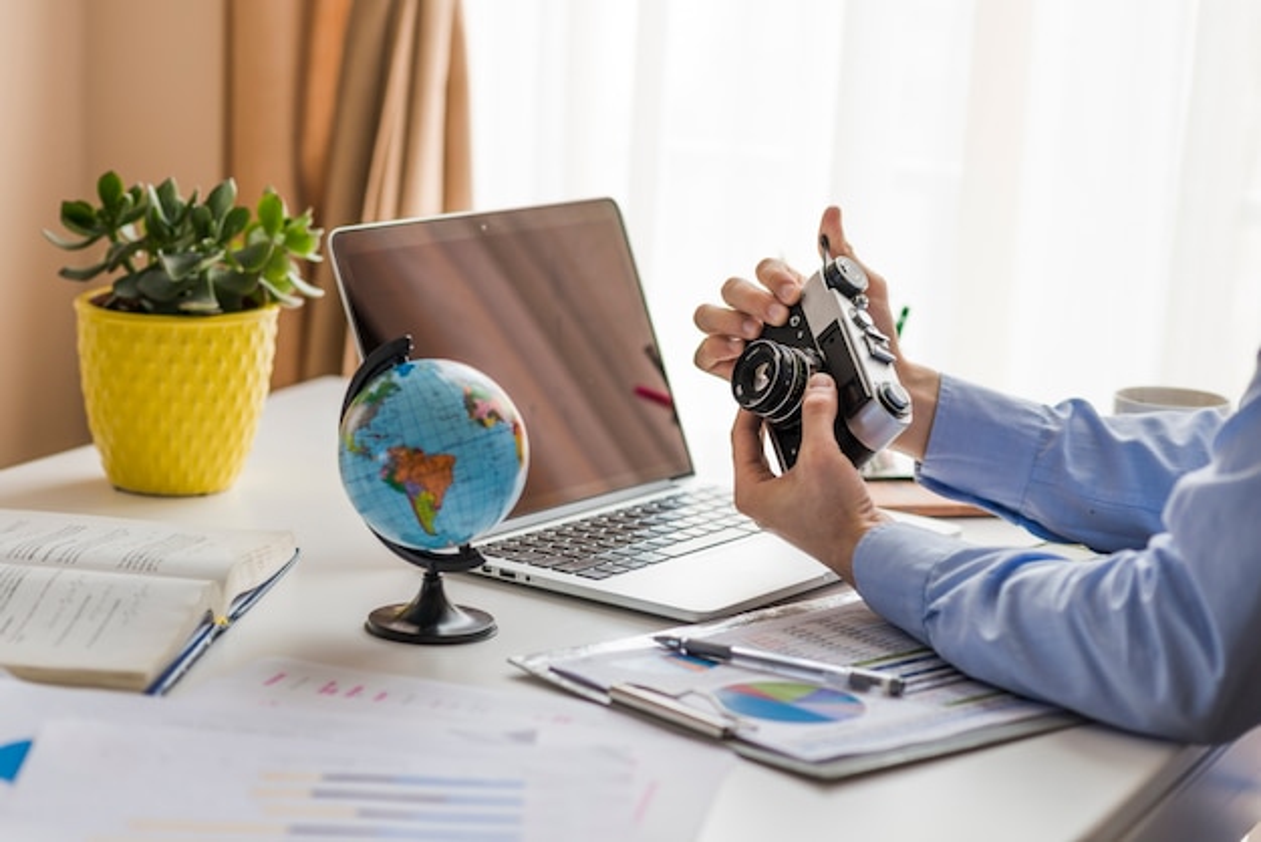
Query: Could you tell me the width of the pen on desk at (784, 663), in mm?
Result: about 11 millimeters
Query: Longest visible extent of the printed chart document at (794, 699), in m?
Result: about 0.315 meters
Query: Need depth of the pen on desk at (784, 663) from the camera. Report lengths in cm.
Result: about 149.2 centimeters
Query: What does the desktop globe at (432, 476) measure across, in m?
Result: about 0.105 meters
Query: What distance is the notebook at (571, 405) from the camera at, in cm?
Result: about 184.8 centimeters
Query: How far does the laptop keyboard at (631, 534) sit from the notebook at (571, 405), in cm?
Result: about 13.6 centimeters
